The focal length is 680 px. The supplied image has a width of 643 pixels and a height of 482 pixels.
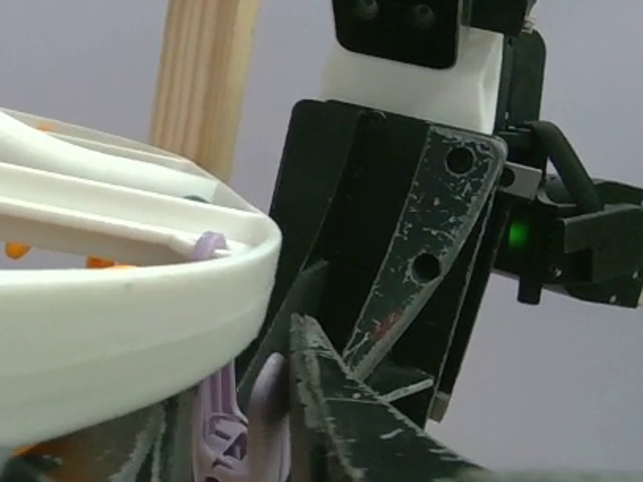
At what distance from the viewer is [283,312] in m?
0.193

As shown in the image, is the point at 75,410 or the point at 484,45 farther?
the point at 484,45

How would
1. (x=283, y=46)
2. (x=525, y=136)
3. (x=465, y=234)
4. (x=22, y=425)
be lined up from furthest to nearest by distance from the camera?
(x=283, y=46) > (x=525, y=136) > (x=465, y=234) > (x=22, y=425)

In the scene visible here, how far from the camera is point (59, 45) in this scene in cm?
71.9

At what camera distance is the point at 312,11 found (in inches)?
27.96

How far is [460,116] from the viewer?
21.6 cm

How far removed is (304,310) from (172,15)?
18.8 cm

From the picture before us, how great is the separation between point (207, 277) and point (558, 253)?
22.6 centimetres

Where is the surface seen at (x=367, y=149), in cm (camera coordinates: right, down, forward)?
(1.3, -2.8, 21.0)

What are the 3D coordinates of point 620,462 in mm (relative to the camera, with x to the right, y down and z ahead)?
(329, 247, 798)

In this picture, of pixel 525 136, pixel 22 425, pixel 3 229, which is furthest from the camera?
pixel 525 136

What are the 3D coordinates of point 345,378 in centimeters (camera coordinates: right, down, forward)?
(0.3, 2.2, 10.8)

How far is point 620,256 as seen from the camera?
31.0cm

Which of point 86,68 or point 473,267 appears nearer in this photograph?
point 473,267

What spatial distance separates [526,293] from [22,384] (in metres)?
0.264

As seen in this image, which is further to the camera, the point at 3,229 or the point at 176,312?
the point at 3,229

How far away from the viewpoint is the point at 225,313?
11.2 cm

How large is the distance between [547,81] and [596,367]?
314mm

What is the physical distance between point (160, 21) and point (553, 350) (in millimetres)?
557

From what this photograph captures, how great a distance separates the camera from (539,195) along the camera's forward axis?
30.5cm

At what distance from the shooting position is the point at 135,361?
0.093 m

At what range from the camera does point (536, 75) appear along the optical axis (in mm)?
304
